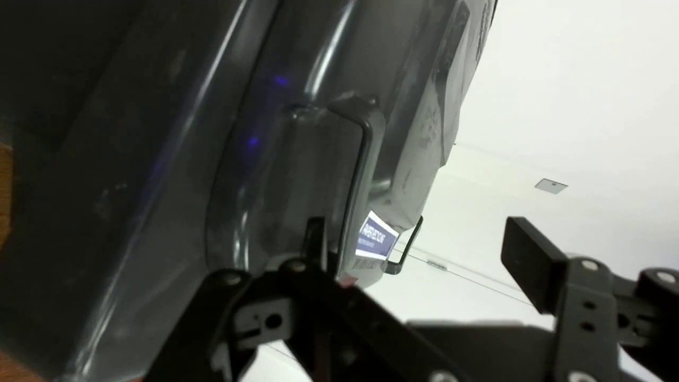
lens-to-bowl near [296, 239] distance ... Not in view
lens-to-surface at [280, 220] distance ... 18.9 cm
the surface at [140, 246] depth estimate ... 14.2 cm
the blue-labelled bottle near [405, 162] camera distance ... Can't see any blue-labelled bottle
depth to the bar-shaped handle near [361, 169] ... 17.9 cm
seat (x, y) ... No seat in this image
